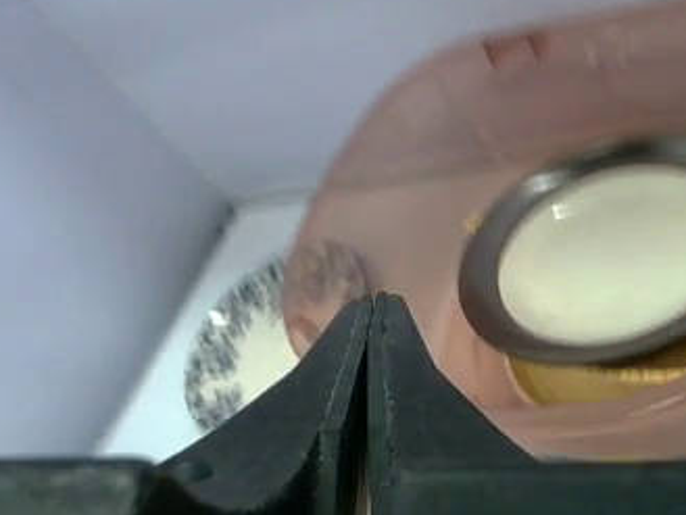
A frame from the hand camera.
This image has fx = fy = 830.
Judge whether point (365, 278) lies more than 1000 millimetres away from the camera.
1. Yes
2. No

2.

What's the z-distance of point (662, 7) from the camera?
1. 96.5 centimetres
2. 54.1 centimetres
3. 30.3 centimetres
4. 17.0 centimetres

2.

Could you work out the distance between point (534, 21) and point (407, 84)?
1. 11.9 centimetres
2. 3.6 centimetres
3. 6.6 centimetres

1.

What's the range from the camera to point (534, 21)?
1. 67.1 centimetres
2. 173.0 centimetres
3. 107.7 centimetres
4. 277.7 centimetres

1.

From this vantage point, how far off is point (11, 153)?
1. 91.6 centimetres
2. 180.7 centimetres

1.

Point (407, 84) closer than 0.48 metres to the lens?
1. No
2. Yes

1.

